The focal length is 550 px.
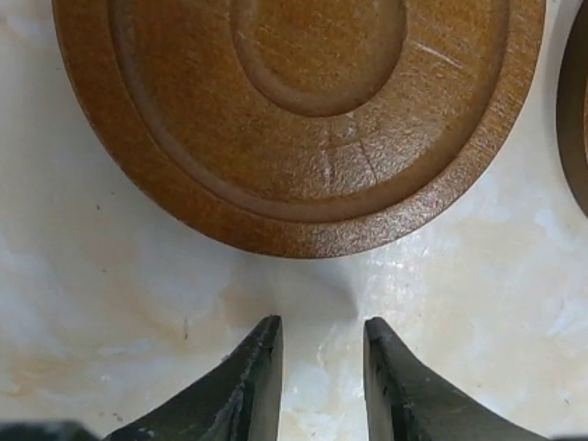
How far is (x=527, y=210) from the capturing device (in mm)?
157

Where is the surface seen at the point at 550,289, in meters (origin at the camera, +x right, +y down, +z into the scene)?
(0.081, 0.022, 0.166)

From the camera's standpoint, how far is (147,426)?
0.252ft

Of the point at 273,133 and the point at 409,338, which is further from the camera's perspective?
the point at 409,338

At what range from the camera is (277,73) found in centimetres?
12.7

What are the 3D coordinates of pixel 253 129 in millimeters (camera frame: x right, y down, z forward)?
(-9, -21, 128)

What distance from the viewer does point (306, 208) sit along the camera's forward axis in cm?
13.4

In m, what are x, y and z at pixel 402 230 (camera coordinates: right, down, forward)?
(0.028, 0.003, 0.139)

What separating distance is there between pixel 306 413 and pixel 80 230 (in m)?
0.08

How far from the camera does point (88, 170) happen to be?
13.1cm

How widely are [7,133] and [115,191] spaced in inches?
1.01

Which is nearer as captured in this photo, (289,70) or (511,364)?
(289,70)

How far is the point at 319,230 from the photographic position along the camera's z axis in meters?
0.14

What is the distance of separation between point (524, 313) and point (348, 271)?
0.06m

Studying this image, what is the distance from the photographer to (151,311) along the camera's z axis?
143 millimetres

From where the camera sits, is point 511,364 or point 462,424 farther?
point 511,364

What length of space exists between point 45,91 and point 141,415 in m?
0.09

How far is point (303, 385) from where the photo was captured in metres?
0.16

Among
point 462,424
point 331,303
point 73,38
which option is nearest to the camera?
point 462,424

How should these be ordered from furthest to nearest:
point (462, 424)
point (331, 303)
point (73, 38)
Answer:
point (331, 303) → point (73, 38) → point (462, 424)

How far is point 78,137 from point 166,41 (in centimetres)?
3.1

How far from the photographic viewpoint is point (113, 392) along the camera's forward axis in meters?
0.15
